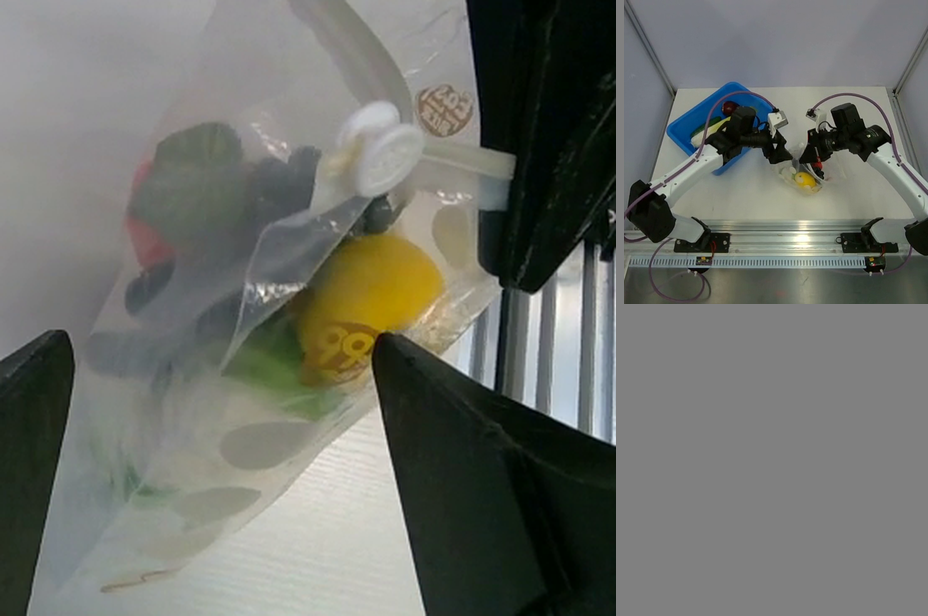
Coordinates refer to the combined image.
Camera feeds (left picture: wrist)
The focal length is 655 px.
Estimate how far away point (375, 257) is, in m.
0.141
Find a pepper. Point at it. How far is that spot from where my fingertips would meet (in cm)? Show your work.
Where the fingertips would meet: at (228, 353), depth ≈ 14.9 cm
Pepper: at (369, 303), depth ≈ 14.4 cm
Ahead = object depth - fingertip depth = 14.4 - 14.9 = -0.5 cm
Right of the fingertips ≈ 3.1 cm
Down from the fingertips ≈ -1.2 cm
Total distance = √(ahead² + right² + down²) = √((-0.5)² + 3.1² + (-1.2)²) = 3.4 cm
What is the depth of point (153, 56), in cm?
42.9
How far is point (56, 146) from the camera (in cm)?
39.7
